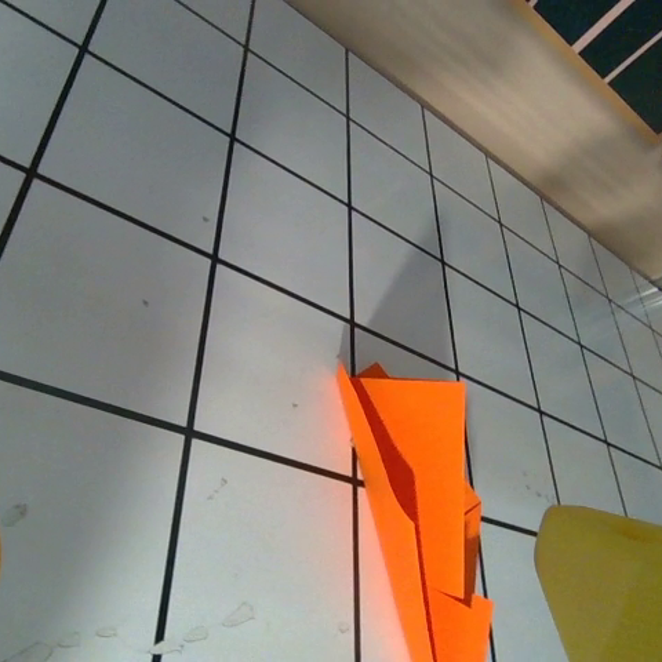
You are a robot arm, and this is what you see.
### In this picture, the layered orange paper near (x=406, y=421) is left of the gripper or right?
right

### Advance the TCP 3 in along its approach direction: would it remain short of the layered orange paper? (yes/no)
yes

